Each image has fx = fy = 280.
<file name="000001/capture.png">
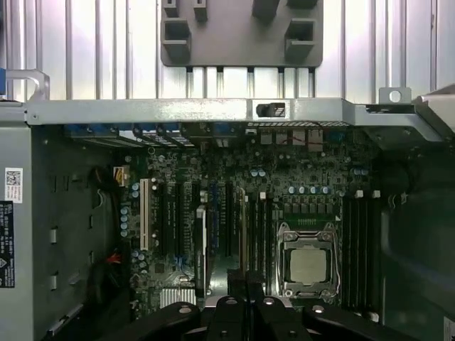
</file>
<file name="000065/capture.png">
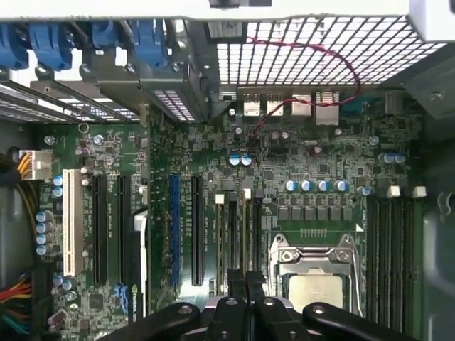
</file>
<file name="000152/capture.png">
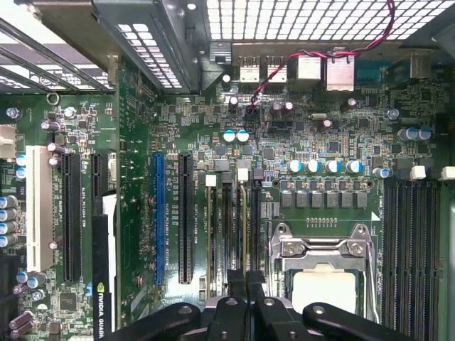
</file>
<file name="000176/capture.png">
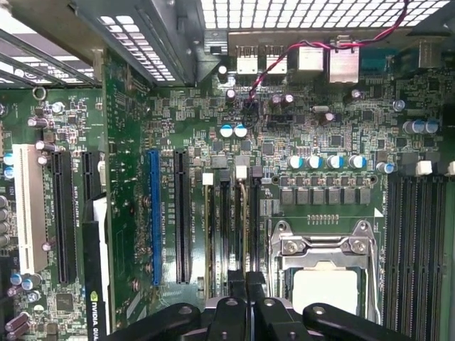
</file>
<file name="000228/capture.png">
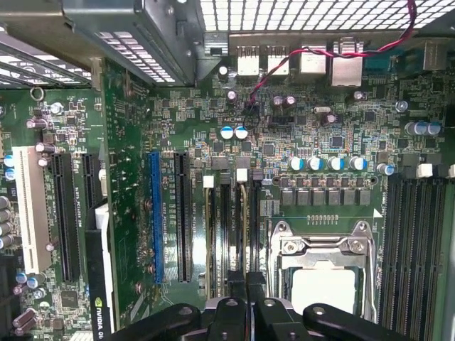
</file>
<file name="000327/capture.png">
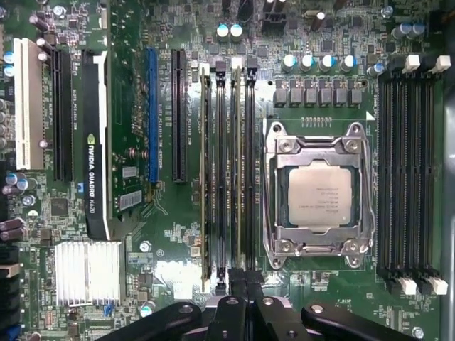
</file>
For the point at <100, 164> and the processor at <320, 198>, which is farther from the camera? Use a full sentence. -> Looking at the point at <100, 164> and the processor at <320, 198>, the one further back is the processor at <320, 198>.
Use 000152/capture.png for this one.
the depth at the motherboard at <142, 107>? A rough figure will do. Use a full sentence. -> The camera sees the motherboard at <142, 107> at a depth of 157 mm.
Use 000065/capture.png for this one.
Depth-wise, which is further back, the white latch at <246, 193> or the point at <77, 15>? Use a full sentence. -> Of the white latch at <246, 193> and the point at <77, 15>, the more remote from the camera is the white latch at <246, 193>.
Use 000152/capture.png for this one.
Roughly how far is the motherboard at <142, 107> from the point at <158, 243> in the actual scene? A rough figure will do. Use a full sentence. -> In the real scene, the motherboard at <142, 107> and the point at <158, 243> are separated by 91 mm, point to point.
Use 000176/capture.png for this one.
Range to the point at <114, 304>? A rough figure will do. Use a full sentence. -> The distance between the lens and the point at <114, 304> is 126 mm.
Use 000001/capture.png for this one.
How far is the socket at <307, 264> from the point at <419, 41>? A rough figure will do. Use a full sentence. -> Taking depth into account, the socket at <307, 264> and the point at <419, 41> are 322 mm apart.
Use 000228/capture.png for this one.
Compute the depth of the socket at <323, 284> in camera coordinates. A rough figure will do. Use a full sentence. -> The distance from the camera to the socket at <323, 284> is 193 mm.
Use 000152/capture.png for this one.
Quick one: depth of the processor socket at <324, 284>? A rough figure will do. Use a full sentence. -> The photo places the processor socket at <324, 284> at a depth of 193 mm.
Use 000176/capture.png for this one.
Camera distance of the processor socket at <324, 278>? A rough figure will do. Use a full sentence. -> Looking through the camera, the processor socket at <324, 278> is about 189 mm away.
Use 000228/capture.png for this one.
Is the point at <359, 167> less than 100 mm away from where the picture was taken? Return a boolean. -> False
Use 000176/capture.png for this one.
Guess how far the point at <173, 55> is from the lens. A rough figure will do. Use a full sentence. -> The z-distance from the camera to the point at <173, 55> is 132 mm.
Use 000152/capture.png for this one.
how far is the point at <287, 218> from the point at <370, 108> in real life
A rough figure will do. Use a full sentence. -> The distance from the point at <370, 108> to the point at <287, 218> is 98 mm.
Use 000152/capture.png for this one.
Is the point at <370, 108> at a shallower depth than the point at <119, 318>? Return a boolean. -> False
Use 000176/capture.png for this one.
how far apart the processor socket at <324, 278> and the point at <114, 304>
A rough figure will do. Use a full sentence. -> In the real scene, the processor socket at <324, 278> and the point at <114, 304> are separated by 133 mm, point to point.
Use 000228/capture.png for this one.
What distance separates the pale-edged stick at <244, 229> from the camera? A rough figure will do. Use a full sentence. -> The camera sees the pale-edged stick at <244, 229> at a depth of 192 mm.
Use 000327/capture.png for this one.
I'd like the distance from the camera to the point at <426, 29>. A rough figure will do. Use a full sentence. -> The point at <426, 29> has a depth from the camera of 197 mm.
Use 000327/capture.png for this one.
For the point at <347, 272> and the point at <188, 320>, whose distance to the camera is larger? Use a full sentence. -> Between the point at <347, 272> and the point at <188, 320>, the more distant from the lens is the point at <347, 272>.
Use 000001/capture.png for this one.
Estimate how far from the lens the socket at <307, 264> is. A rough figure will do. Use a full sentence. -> The camera sees the socket at <307, 264> at a depth of 340 mm.
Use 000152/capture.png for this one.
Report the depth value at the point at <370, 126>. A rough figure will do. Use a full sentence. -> Along the camera's viewing axis, the point at <370, 126> is 198 mm out.
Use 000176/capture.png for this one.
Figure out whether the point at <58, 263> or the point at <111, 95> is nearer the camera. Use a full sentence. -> Measured from the camera, the closer of the point at <111, 95> and the point at <58, 263> is the point at <111, 95>.
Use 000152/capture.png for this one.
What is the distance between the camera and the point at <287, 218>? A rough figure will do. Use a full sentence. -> Along the camera's viewing axis, the point at <287, 218> is 200 mm out.
